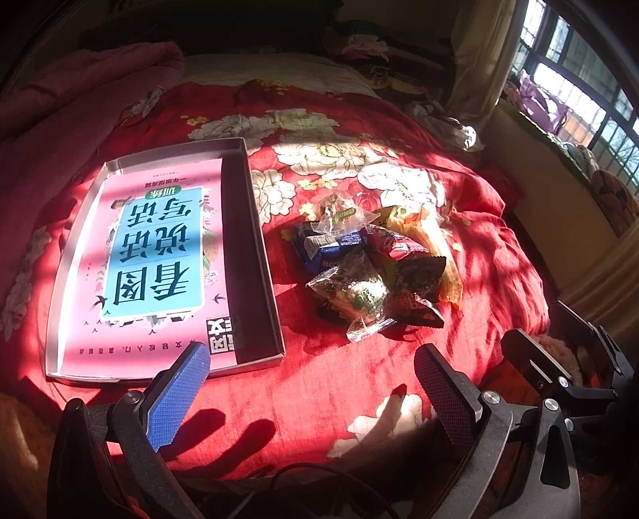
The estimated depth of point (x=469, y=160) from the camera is 116 centimeters.
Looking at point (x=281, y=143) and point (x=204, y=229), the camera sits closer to point (x=204, y=229).
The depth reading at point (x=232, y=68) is 74 centimeters.
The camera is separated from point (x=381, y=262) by 22 centimeters.
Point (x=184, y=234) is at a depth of 24 centimeters.
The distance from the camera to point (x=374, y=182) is 31 centimeters.
